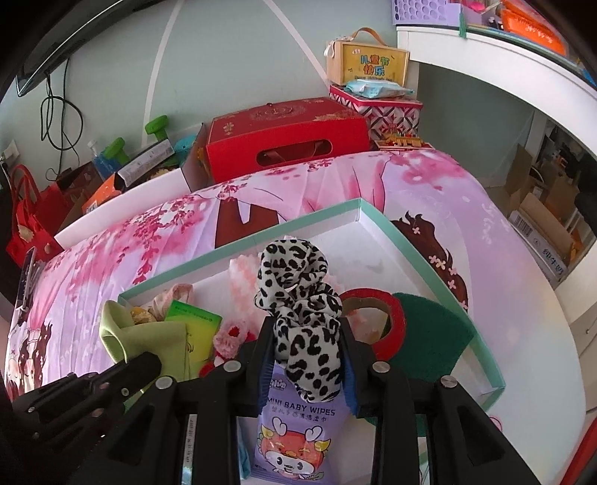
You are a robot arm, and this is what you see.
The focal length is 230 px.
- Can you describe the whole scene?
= A black gripper reaches over a white tray with a green rim, which holds a spotted scrunchie, a red ring-shaped roll, a purple wipes pack, a green cloth and other small things. The tray sits on a pink floral table cover. Behind it are red and yellow boxes, a bin of assorted items and a pale wall with dangling black cables.
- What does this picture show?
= A black gripper is positioned over a shallow white tray of small household items, with a spotted black-and-white scrunchie between its fingers.
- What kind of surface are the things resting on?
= They are on a table with a pink and white floral-patterned cover.
- Tell me how far into the scene the red box located at (287, 134) sits, measured from the camera. (Unit: inches)
= 15.5
